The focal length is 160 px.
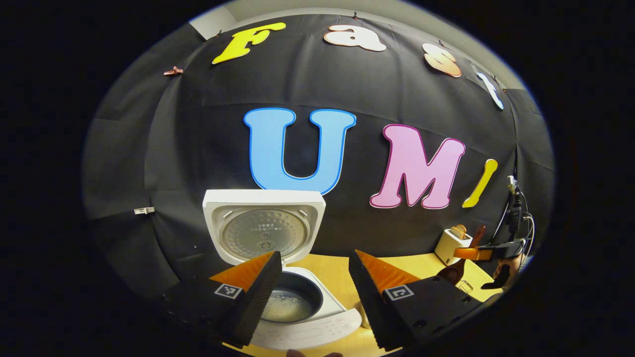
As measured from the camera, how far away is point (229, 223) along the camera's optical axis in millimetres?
264

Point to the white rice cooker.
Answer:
(317, 325)

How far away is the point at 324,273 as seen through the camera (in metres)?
0.534

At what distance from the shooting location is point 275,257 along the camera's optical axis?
13.0 centimetres

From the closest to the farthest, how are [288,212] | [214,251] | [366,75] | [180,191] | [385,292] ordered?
1. [385,292]
2. [288,212]
3. [366,75]
4. [180,191]
5. [214,251]

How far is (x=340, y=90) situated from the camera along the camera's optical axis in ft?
1.293

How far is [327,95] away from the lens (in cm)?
40.1

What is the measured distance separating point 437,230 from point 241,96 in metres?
0.975

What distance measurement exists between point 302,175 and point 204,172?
0.379 metres

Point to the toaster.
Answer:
(452, 242)

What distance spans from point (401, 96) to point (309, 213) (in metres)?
0.481

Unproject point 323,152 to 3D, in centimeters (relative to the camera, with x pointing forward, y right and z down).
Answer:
(45.0, 2.0, -10.1)

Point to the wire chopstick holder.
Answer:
(465,286)

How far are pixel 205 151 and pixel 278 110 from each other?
0.315 meters

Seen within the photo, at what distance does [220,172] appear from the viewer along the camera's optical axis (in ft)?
1.603

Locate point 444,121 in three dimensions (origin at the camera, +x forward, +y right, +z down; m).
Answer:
(0.374, 0.442, -0.243)

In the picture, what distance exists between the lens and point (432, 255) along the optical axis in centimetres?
58.1

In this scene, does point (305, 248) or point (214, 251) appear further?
point (214, 251)

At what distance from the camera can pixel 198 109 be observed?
1.344 ft
